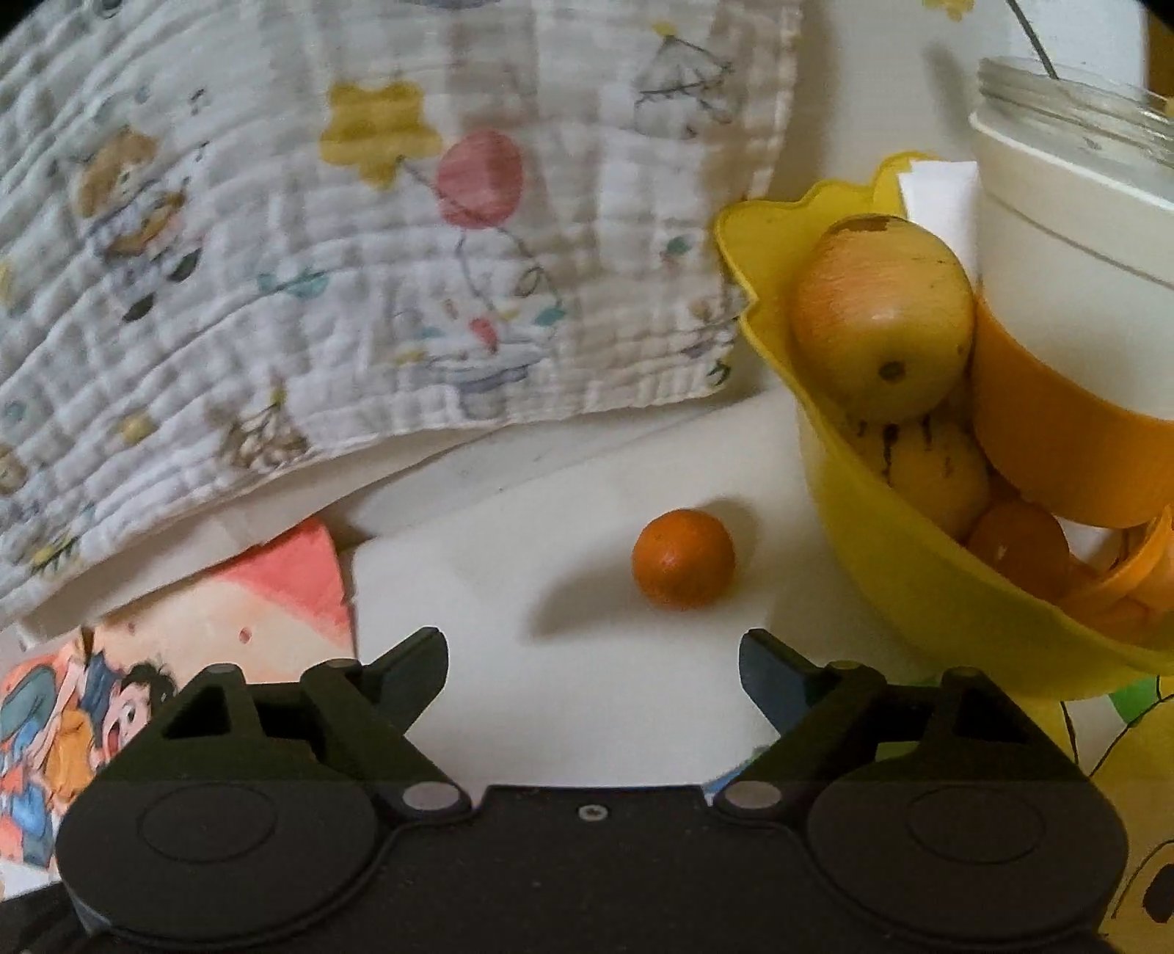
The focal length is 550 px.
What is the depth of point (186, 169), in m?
0.092
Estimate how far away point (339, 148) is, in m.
0.104
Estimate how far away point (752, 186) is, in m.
0.144
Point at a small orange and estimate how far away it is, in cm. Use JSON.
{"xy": [682, 558], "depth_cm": 17.3}
